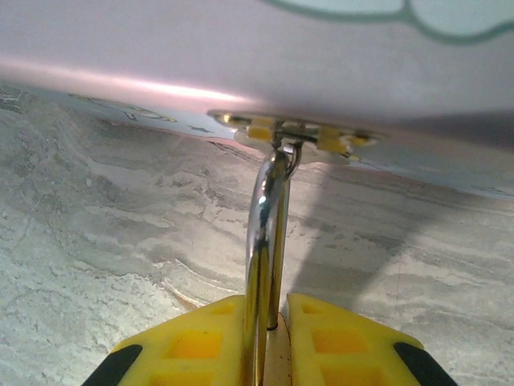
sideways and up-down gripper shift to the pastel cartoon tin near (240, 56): 0 in left / 3 in up.
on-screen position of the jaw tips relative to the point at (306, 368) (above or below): Above.
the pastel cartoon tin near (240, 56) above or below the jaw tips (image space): Above.
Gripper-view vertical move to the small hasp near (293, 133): Up.
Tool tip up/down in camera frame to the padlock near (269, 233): Up.
